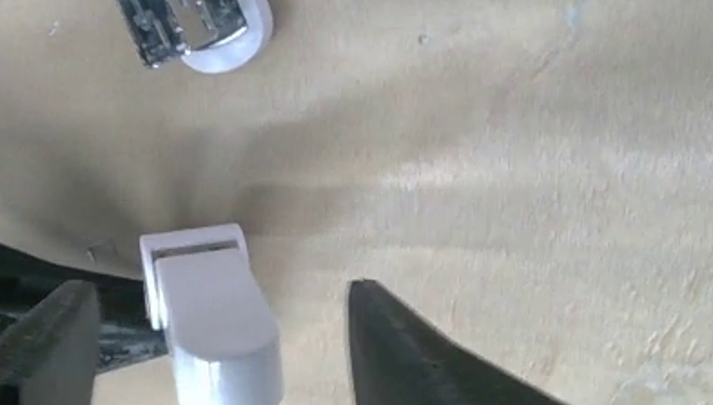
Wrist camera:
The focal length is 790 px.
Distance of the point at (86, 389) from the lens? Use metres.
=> It's 0.131 metres away.
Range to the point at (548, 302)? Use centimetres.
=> About 21.5 centimetres from the camera.
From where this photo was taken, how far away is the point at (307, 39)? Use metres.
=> The camera is 0.206 metres from the point at (307, 39).
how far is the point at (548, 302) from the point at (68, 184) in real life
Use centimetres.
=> approx 16.0 centimetres
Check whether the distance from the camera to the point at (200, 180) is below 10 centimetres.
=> No
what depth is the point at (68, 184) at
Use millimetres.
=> Its depth is about 263 millimetres.
